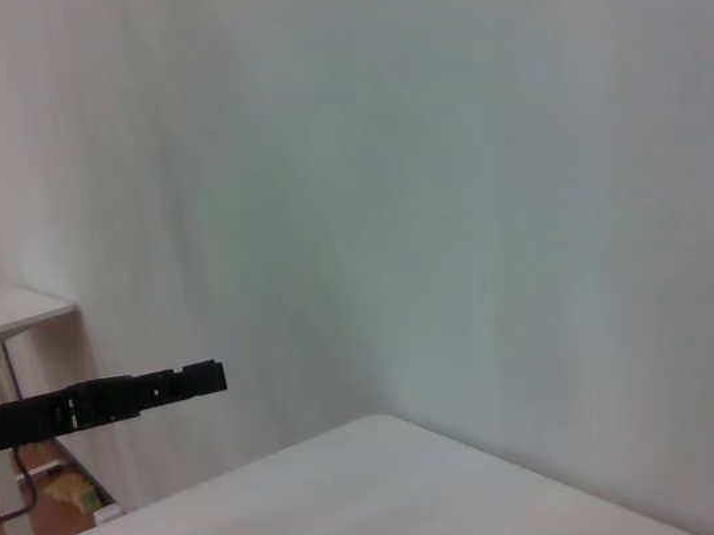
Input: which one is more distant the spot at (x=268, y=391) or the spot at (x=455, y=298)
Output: The spot at (x=268, y=391)
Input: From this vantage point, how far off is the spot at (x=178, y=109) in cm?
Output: ~105.8 cm
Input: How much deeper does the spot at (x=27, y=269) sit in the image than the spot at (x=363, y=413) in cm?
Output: ~109.1 cm
